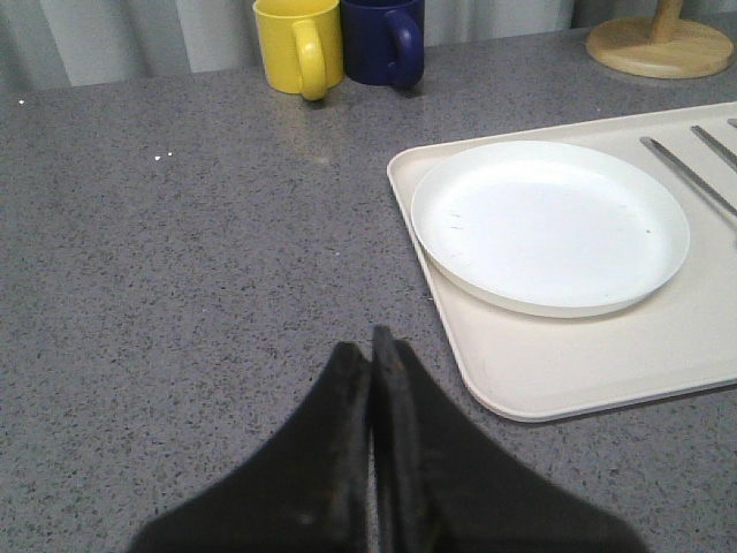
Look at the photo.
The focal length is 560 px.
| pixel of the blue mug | (382, 37) |
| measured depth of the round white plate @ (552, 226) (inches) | 16.1 |
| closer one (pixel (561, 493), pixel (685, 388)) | pixel (561, 493) |
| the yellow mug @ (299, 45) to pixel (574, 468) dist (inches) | 16.9 |
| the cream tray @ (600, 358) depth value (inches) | 12.7 |
